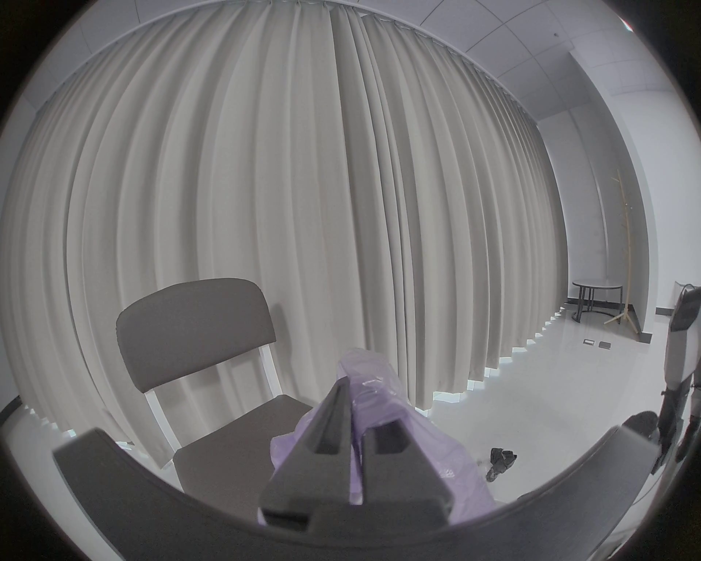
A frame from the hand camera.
Now find how far the surface at (263, 316) is from the surface at (492, 296).
1.249 m

Now find how far the surface at (327, 335) is from the surface at (325, 239).
0.345 m

Now find how far the surface at (318, 326) is from the surface at (334, 233).
0.328 m

Between the surface at (492, 296) and the surface at (334, 233), which is nearer the lens?
the surface at (334, 233)

